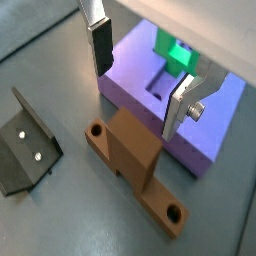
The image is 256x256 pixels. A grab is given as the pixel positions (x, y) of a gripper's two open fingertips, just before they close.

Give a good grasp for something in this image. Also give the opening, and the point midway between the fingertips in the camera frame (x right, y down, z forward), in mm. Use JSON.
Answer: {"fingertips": [[113, 180], [148, 126]], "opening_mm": 73, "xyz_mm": [9, 22, 199]}

